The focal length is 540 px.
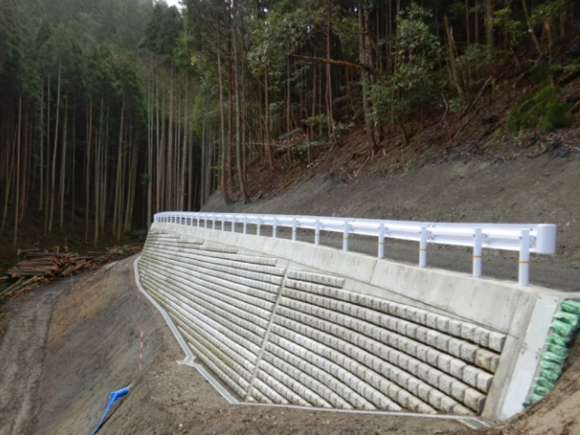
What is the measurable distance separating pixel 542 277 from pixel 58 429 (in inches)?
391

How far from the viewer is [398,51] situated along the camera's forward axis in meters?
19.6

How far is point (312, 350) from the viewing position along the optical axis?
8630 mm

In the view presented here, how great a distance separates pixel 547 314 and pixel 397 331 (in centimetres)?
235

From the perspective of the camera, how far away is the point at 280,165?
101 feet

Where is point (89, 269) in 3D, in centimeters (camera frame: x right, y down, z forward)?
(-1113, 293, 2998)

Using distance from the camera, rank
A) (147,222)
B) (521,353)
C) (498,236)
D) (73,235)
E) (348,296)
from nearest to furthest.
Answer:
1. (521,353)
2. (498,236)
3. (348,296)
4. (73,235)
5. (147,222)

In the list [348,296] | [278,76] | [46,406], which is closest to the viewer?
[348,296]

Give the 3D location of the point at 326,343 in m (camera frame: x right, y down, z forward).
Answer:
(0.58, 1.99, 8.43)

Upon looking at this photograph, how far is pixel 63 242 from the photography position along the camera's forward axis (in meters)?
38.7

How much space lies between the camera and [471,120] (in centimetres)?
1748

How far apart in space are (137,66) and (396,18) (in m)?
34.7

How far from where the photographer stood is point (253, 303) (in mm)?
11862

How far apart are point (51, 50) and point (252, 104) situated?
17.6m

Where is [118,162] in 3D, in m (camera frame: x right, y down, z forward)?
(-14.62, -4.63, 46.72)

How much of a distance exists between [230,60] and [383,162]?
13612 millimetres

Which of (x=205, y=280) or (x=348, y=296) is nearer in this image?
(x=348, y=296)

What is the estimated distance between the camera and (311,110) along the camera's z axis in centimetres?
3025

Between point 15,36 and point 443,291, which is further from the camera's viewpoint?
point 15,36

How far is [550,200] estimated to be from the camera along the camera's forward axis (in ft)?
39.2

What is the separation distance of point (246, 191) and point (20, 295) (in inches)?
476

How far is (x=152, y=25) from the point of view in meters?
42.6

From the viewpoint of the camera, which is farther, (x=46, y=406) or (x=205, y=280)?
(x=205, y=280)
